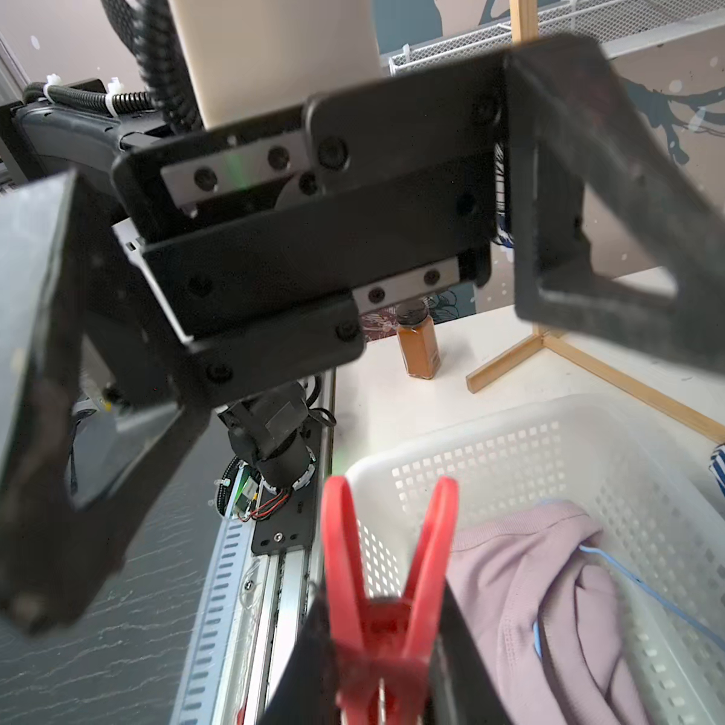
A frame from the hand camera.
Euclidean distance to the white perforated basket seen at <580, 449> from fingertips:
0.364 m
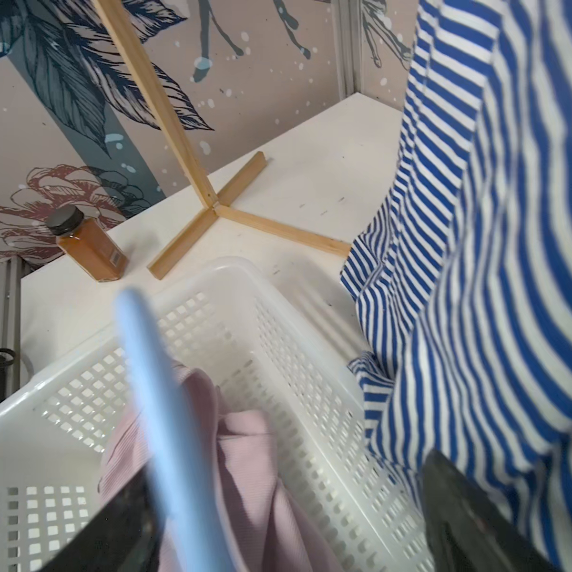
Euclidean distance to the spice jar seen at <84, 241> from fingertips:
0.443 m
